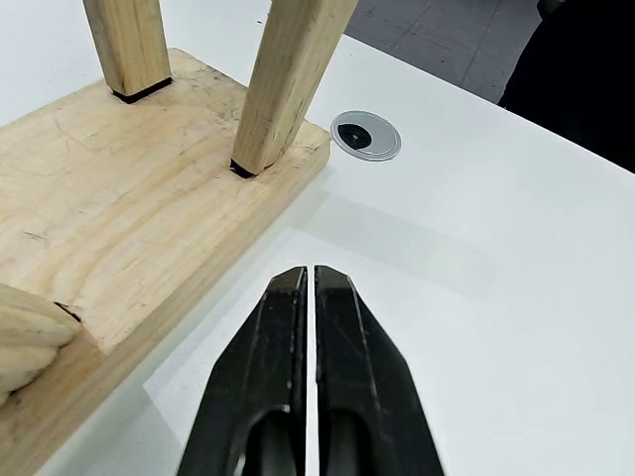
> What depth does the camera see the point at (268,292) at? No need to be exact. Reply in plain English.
The distance between the lens and the point at (268,292) is 3 inches.
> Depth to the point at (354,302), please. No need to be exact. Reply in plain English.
The range from the camera to the point at (354,302) is 3 inches.
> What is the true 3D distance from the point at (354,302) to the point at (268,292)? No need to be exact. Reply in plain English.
The point at (354,302) and the point at (268,292) sit about 1 inch from each other.
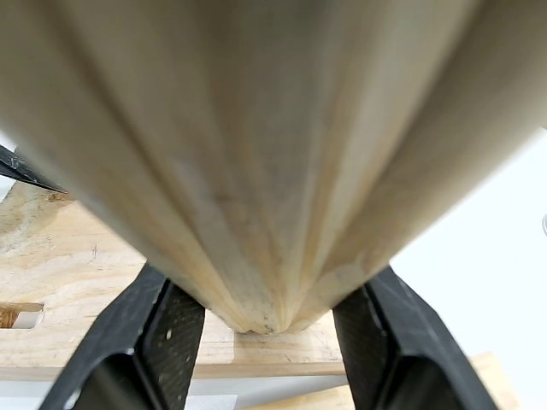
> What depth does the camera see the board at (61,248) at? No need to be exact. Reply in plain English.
The distance between the lens and the board at (61,248) is 5 inches.
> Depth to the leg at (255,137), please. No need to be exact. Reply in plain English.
The range from the camera to the leg at (255,137) is 2 inches.
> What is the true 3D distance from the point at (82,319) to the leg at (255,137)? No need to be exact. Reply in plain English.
The point at (82,319) and the leg at (255,137) sit about 4 inches from each other.
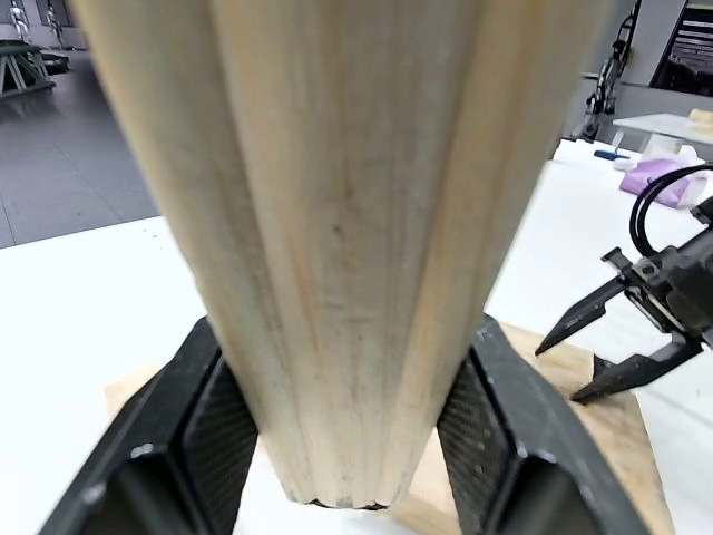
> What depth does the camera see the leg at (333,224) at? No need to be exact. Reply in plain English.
The distance between the lens and the leg at (333,224) is 2 inches.
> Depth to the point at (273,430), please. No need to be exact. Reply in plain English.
The range from the camera to the point at (273,430) is 3 inches.
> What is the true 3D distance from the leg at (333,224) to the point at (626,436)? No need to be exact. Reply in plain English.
The leg at (333,224) and the point at (626,436) sit about 11 inches from each other.
